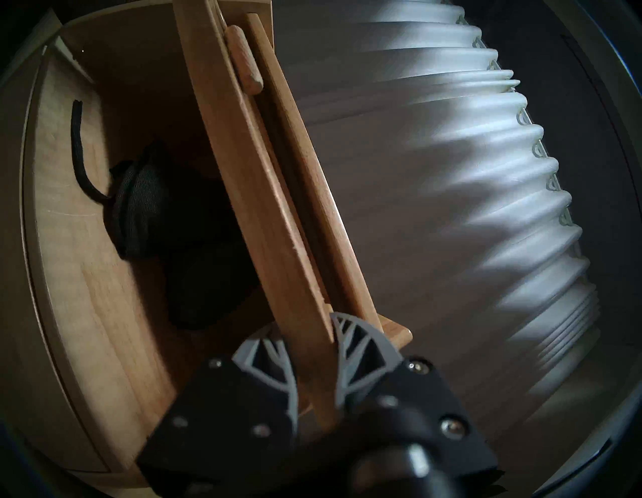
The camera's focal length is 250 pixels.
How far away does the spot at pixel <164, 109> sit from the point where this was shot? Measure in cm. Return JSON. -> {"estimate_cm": 32.1}
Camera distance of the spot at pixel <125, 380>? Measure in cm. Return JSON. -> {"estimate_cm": 15.4}
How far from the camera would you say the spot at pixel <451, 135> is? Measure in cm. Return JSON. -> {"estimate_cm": 122.4}
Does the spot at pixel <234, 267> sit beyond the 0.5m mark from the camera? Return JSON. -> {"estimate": false}
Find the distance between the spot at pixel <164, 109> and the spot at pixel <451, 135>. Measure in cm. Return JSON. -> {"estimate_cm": 136.6}
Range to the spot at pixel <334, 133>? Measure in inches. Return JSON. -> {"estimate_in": 43.7}
